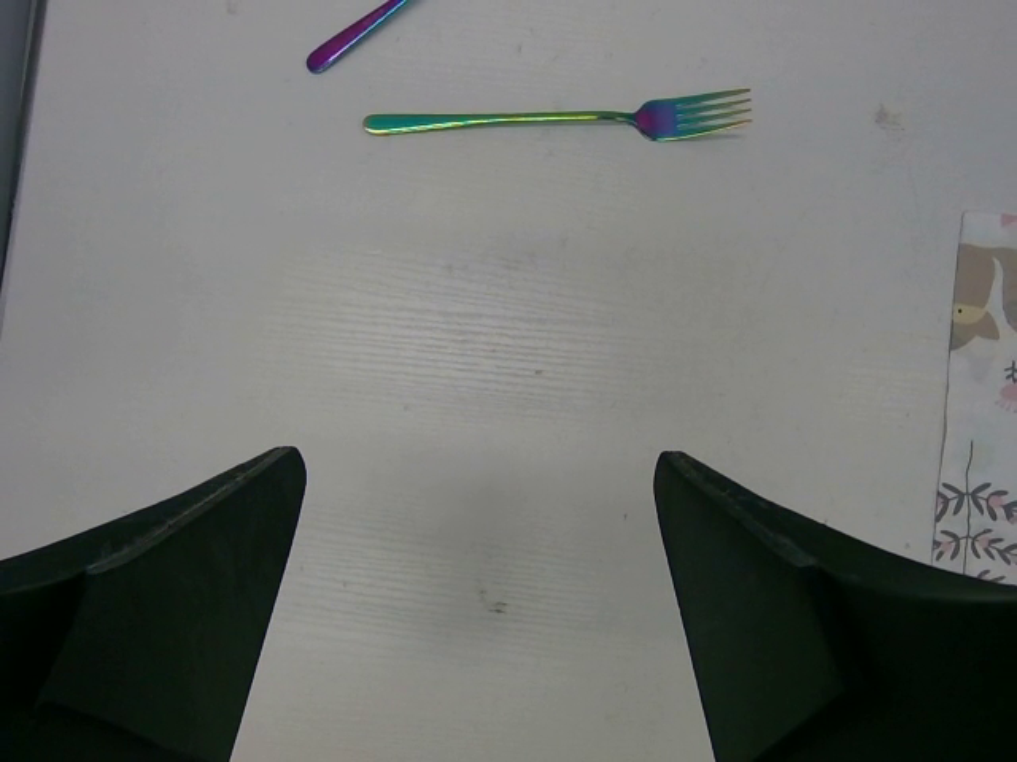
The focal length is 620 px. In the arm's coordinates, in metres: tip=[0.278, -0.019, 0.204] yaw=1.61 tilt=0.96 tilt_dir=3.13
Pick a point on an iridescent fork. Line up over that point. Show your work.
Iridescent fork: at (556, 118)
Going straight down, the gripper lands at: (470, 447)
Error right in the image ~ 0.047 m
Error up in the image ~ 0.184 m
Image right, in the arm's axes = (cos(yaw), sin(yaw)) = (cos(1.61), sin(1.61)) = (-0.039, 0.999)
Image up, in the arm's axes = (-sin(yaw), cos(yaw)) = (-0.999, -0.039)
Move = error right * image right + error up * image up = 0.047 * (-0.039, 0.999) + 0.184 * (-0.999, -0.039) = (-0.186, 0.040) m
Target = tip + move = (0.278, -0.019) + (-0.186, 0.040) = (0.092, 0.021) m
Length of the move = sqrt((-0.186)**2 + 0.040**2) = 0.190 m
Lined up before the move (within 0.02 m)? 0.190 >= 0.02, so no
